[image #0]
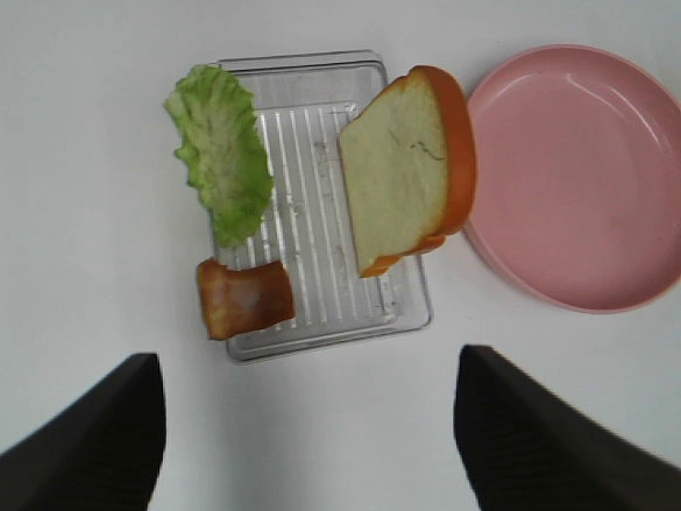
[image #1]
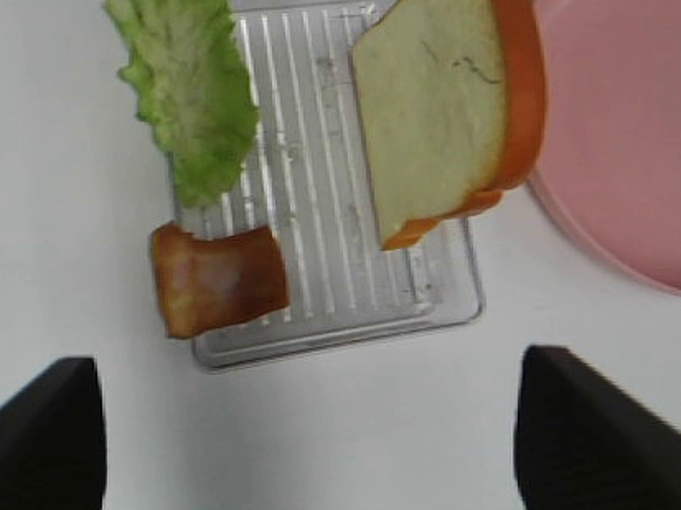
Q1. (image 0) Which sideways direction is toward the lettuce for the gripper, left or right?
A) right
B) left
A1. B

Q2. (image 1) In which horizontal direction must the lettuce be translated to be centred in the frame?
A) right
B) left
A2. A

